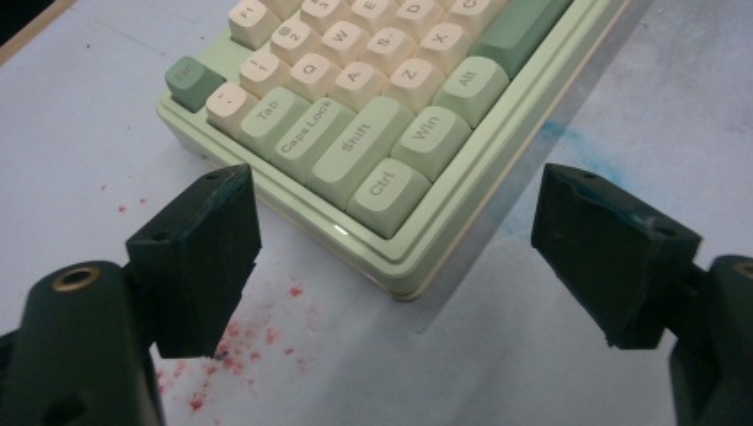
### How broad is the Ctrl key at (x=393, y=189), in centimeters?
Best guess: 1.7 cm.

